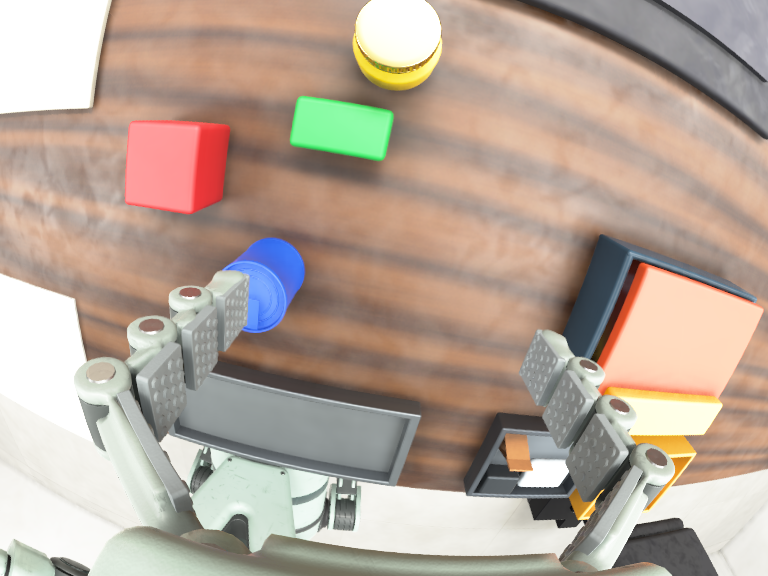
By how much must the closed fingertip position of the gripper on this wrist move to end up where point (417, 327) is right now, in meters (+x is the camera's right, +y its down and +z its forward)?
(0.025, 0.018, 0.173)

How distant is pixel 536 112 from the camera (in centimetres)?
25.2

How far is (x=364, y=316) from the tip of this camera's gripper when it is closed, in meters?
0.17

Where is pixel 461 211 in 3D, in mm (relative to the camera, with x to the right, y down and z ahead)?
(59, -58, 283)

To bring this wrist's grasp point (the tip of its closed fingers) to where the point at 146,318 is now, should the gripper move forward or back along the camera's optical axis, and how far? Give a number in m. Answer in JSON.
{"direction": "back", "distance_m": 0.054}

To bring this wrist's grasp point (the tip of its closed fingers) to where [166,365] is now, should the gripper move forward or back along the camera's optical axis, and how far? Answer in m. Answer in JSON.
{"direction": "back", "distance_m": 0.065}

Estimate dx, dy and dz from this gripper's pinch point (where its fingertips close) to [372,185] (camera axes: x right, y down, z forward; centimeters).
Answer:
(-1.2, -9.2, 12.9)

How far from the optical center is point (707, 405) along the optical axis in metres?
0.26

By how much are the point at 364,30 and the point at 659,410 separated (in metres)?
0.36

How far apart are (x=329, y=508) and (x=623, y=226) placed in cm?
87.3

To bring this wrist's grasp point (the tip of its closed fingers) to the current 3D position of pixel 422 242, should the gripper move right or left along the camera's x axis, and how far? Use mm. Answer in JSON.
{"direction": "right", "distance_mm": 27}

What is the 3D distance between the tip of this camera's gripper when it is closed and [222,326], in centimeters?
6.5

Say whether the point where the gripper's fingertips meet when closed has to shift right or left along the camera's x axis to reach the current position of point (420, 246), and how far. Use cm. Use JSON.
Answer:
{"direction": "right", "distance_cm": 2.5}

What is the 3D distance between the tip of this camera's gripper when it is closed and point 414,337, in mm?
181

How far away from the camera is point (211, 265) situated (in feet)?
1.00

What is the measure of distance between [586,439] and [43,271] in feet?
1.64

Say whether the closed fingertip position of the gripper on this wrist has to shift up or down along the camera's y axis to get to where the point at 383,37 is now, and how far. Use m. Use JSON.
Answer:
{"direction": "up", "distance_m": 0.151}

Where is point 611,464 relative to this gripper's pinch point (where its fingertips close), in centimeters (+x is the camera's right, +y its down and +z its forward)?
(5.9, 3.3, -6.5)

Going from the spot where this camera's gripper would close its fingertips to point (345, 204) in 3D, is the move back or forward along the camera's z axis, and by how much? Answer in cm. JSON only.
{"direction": "forward", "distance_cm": 13.5}

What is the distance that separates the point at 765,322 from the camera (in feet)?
1.04
